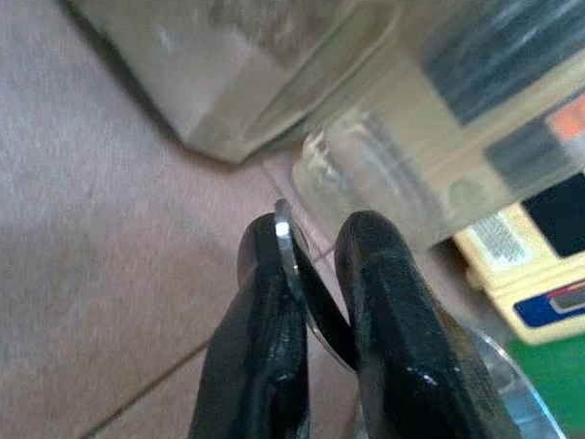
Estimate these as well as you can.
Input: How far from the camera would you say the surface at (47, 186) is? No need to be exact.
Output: 0.12 m
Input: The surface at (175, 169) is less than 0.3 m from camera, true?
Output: yes
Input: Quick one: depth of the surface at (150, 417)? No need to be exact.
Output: 0.11 m
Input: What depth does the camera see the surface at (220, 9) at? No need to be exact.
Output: 0.13 m
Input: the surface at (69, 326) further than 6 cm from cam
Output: yes
